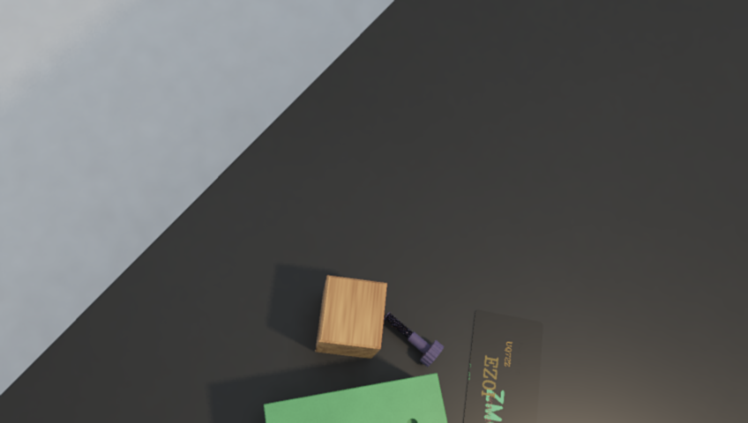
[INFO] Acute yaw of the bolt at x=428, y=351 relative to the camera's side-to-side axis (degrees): 40
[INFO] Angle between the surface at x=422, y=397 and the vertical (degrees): 90
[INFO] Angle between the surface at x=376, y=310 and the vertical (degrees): 90
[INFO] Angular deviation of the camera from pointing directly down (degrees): 21
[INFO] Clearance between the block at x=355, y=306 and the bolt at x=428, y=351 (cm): 0.5
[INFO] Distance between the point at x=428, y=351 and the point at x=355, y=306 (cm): 7.0
